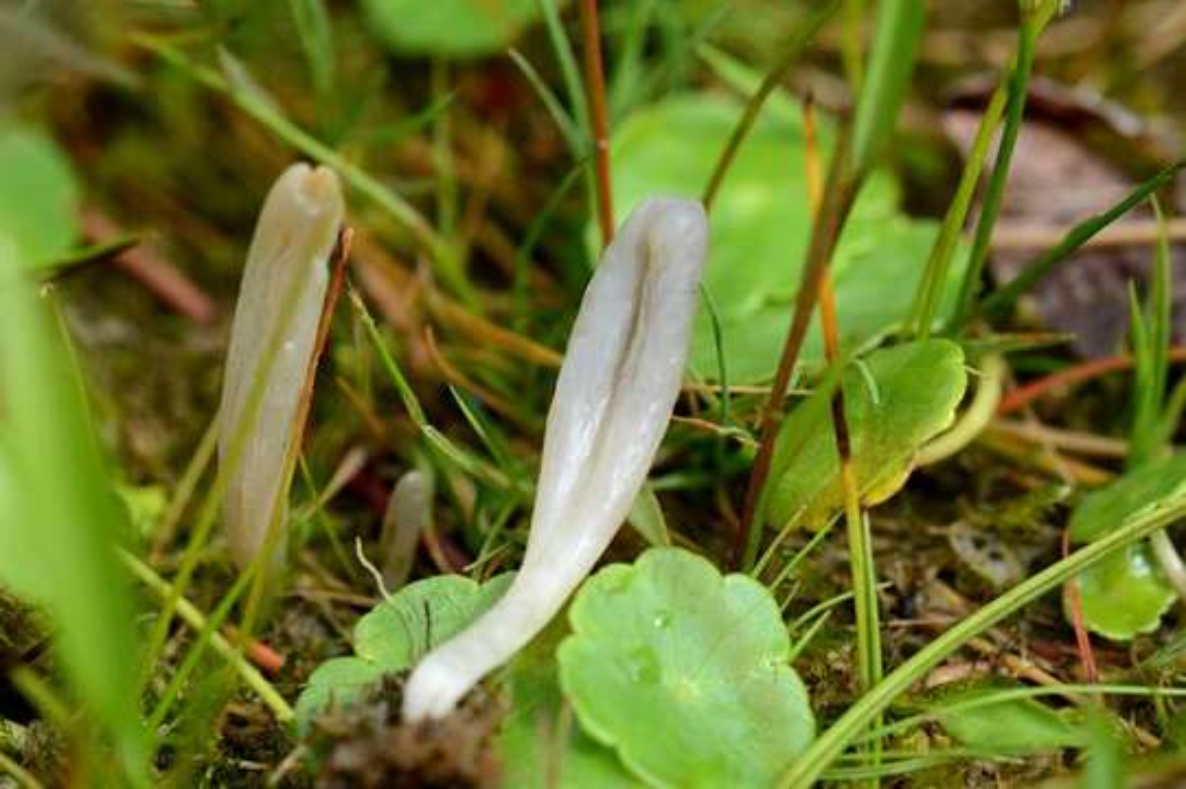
closest between the tall white fungal club seen at 588,439 and the small twig seen at 152,270 = tall white fungal club
closest between pixel 989,487 and the grass blade seen at 1070,246 = grass blade seen at 1070,246
closest between the clover-like leaf seen at 770,231 and pixel 1009,654 = pixel 1009,654
pixel 676,459 to the clover-like leaf seen at 770,231 dist (metres) = 0.027
viewer distance to pixel 16,62 (metres) = 0.213
the grass blade seen at 1070,246 → the small twig seen at 152,270 length (metres) = 0.091
pixel 676,459 distance from viewpoint (metres) = 0.190
